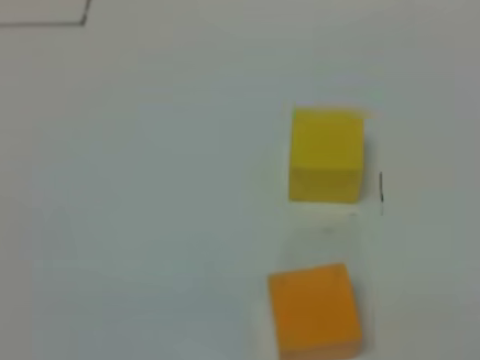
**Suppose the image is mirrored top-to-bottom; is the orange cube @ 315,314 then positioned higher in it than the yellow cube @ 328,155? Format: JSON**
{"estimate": "yes"}

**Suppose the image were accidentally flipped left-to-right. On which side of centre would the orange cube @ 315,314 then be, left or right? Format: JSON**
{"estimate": "left"}

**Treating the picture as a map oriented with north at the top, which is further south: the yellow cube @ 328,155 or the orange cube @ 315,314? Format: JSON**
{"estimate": "the orange cube"}

